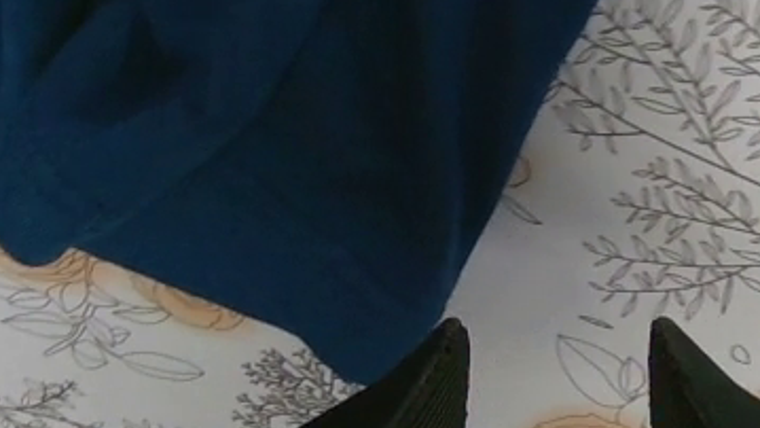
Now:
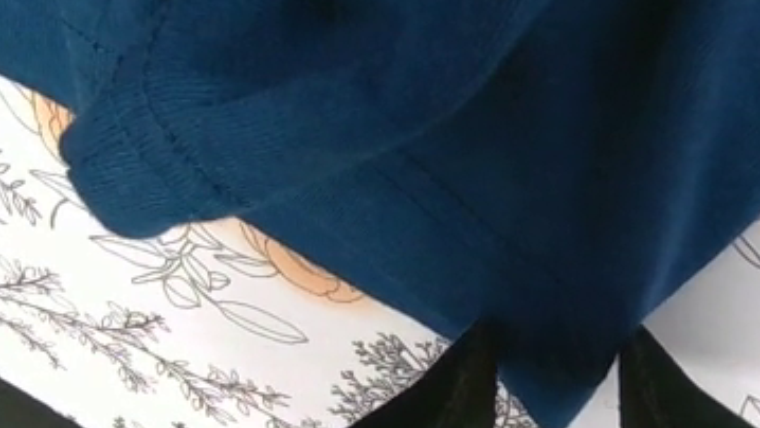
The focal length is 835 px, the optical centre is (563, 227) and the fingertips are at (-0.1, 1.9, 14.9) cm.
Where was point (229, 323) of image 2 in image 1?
[134, 373]
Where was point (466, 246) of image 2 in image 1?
[310, 251]
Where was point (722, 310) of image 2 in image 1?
[518, 265]
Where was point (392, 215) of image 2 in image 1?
[243, 229]
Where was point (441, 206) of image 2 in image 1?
[284, 222]
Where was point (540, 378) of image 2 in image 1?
[375, 352]
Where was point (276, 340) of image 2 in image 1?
[176, 379]
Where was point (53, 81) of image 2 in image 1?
out of view
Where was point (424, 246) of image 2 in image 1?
[277, 258]
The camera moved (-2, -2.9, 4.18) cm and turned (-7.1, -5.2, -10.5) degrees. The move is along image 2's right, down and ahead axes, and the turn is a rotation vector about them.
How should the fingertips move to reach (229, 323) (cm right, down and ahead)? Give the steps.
In image 1: (134, 373)
Lens distortion: small
Corrected for the turn = (134, 373) rotated by (7.1, 5.2, 10.5) degrees = (219, 195)
Disparity in y = 195 − 323 = -128 px
Pixels from centre = 195 − 227 = -32 px
Depth = (focal length × move down − pixels from centre × move ahead) / disparity = (835 × (-2.9) − (-32) × 4.18) / (-128) = (-2421.5 − (-133.76)) / (-128) = -2287.74 / (-128) = 17.9 cm
Right of the camera = (x − centre x) × depth / focal length = (229 − 563) × 17.9 / 835 = -7.2 cm
Down from the camera = (y − centre y) × depth / focal length = (323 − 227) × 17.9 / 835 = 2.1 cm
From the fingertips = (right, down, depth) − fingertips = (-7.2, 2.1, 17.9) − (-0.1, 1.9, 14.9) = (-7.1, 0.2, 3.0) cm
Between the fingers? no
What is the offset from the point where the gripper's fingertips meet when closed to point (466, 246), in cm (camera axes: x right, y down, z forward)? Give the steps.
In image 1: (310, 251)
Lens distortion: small
Corrected for the turn = (310, 251) rotated by (7.1, 5.2, 10.5) degrees = (398, 109)
Disparity in y = 109 − 246 = -137 px
Pixels from centre = 109 − 227 = -118 px
Depth = (focal length × move down − pixels from centre × move ahead) / disparity = (835 × (-2.9) − (-118) × 4.18) / (-137) = (-2421.5 − (-493.24)) / (-137) = -1928.26 / (-137) = 14.1 cm
Right of the camera = (x − centre x) × depth / focal length = (466 − 563) × 14.1 / 835 = -1.6 cm
Down from the camera = (y − centre y) × depth / focal length = (246 − 227) × 14.1 / 835 = 0.3 cm
From the fingertips = (right, down, depth) − fingertips = (-1.6, 0.3, 14.1) − (-0.1, 1.9, 14.9) = (-1.5, -1.6, -0.8) cm
Between the fingers? maybe
